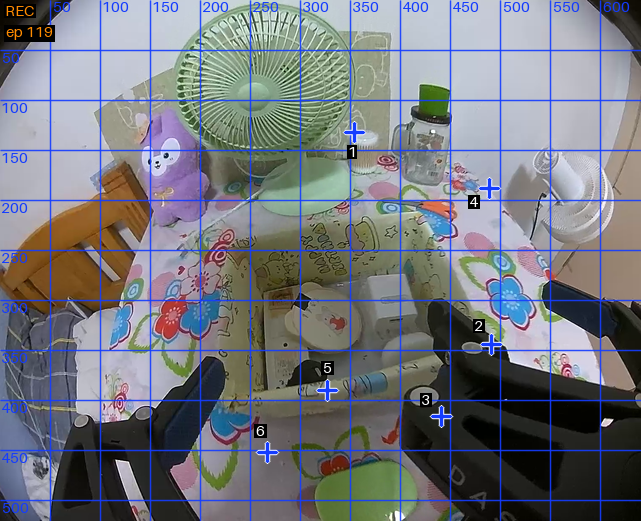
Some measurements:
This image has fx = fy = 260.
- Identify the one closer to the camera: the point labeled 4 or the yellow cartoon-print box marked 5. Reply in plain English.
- Between the point labeled 4 and the yellow cartoon-print box marked 5, the one more in the foreground is the yellow cartoon-print box marked 5.
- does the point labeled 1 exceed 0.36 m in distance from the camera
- yes
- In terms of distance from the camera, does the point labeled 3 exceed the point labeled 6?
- no
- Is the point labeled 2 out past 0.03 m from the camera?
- yes
